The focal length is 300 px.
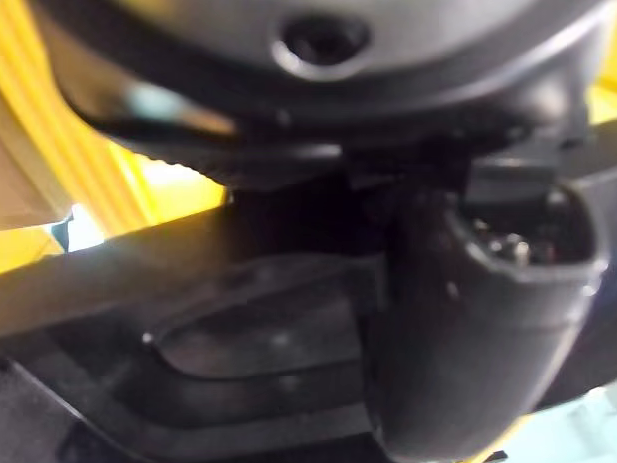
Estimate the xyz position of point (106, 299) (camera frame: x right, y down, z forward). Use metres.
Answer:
(-0.051, 0.017, 0.078)

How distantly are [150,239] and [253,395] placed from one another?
0.205ft

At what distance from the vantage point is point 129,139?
66mm

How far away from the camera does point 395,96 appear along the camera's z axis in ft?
0.153

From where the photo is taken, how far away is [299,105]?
0.049m

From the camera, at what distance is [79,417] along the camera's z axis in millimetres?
107

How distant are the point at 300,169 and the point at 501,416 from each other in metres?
0.065

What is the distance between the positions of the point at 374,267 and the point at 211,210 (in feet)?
0.160

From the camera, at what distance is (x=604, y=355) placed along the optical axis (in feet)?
0.482

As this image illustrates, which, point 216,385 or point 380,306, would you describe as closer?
point 380,306

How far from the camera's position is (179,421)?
0.360 ft

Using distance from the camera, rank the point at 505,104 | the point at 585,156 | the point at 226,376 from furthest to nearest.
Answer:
the point at 226,376 > the point at 585,156 > the point at 505,104

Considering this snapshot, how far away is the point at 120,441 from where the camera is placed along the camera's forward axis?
0.117m

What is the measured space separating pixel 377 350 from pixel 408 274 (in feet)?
0.088

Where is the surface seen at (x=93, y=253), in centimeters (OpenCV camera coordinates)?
(-6.1, 0.6, 8.8)

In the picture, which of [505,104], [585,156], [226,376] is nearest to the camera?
[505,104]

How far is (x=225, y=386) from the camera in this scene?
0.101 m

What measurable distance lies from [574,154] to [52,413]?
174 millimetres

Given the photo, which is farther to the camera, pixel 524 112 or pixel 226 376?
pixel 226 376

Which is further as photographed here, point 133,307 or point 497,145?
point 133,307

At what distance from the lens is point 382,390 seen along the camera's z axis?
0.077 meters

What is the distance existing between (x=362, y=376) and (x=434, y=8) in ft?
0.313

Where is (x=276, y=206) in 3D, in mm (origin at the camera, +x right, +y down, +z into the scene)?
(-9, -7, 82)
